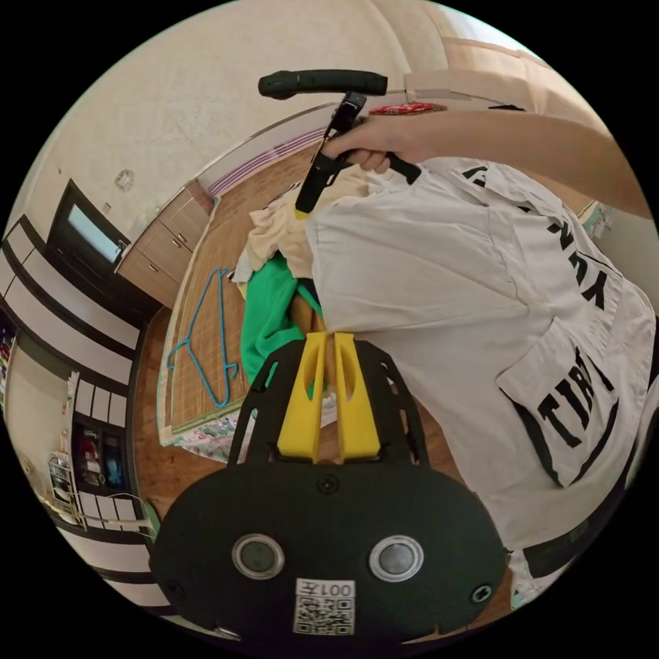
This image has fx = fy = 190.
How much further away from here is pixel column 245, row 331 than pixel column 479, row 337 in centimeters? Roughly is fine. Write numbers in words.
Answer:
Eleven centimetres.
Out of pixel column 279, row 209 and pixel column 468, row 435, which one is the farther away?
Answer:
Pixel column 279, row 209.
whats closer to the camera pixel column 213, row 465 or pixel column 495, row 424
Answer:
Pixel column 495, row 424.
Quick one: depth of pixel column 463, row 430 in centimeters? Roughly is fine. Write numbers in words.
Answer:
Eighteen centimetres.
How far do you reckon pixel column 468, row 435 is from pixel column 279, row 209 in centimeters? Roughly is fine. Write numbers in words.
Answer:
Fifty-four centimetres.
